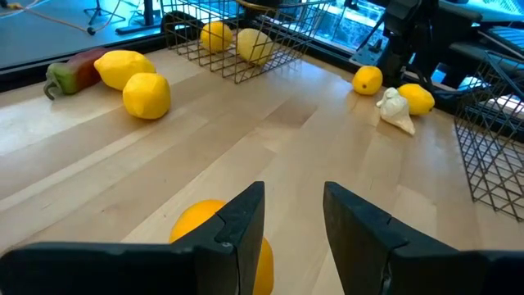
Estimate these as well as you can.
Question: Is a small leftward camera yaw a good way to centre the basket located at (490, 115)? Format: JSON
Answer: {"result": "no"}

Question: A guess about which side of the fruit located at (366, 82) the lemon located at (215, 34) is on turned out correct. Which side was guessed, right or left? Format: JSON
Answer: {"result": "left"}

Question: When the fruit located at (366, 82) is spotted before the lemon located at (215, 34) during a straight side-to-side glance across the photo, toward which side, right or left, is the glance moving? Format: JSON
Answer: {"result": "left"}

